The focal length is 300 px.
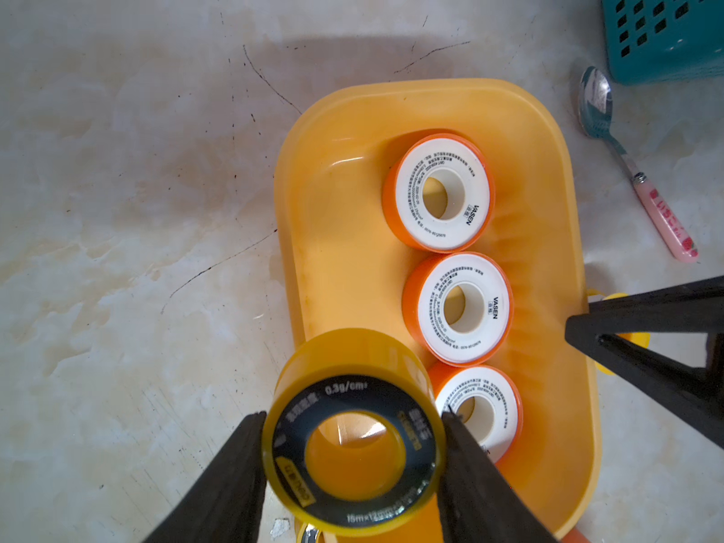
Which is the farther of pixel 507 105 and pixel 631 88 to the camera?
pixel 631 88

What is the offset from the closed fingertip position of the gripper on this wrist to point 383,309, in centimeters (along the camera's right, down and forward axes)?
(2.0, -2.3, 11.8)

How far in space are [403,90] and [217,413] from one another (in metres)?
0.211

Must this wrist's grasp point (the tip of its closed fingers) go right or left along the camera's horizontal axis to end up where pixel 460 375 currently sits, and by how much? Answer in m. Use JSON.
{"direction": "right", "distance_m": 0.070}

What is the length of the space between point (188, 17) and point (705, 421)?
1.094ft

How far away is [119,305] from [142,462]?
0.093 meters

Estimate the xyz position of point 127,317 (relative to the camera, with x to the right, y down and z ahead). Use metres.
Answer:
(-0.144, 0.026, 0.179)

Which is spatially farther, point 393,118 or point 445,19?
point 445,19

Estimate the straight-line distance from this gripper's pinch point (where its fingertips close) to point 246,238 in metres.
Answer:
0.137

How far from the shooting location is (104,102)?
17.0 cm

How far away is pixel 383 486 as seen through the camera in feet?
0.289

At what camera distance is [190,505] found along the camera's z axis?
0.061 m

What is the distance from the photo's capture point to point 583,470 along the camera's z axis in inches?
7.45

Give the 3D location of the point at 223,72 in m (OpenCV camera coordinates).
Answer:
(-0.088, -0.118, 0.184)

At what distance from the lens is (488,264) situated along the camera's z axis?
20.5cm

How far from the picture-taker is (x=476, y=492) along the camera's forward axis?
0.068 metres

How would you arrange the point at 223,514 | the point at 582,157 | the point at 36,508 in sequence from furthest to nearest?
the point at 582,157 > the point at 36,508 > the point at 223,514

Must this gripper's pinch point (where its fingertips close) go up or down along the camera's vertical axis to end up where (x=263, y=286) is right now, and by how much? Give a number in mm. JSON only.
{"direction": "up", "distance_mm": 39}

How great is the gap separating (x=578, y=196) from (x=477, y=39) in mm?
135

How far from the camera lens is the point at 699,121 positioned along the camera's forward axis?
0.881 feet

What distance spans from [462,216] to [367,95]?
0.311 feet

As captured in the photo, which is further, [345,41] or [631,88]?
[631,88]

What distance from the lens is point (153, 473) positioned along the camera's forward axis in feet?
0.611

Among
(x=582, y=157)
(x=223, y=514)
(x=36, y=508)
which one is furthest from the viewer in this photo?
(x=582, y=157)

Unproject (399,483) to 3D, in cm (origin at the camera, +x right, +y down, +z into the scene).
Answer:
(1.0, 5.5, 8.6)

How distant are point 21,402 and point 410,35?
0.326 metres

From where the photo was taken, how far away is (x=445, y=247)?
0.200m
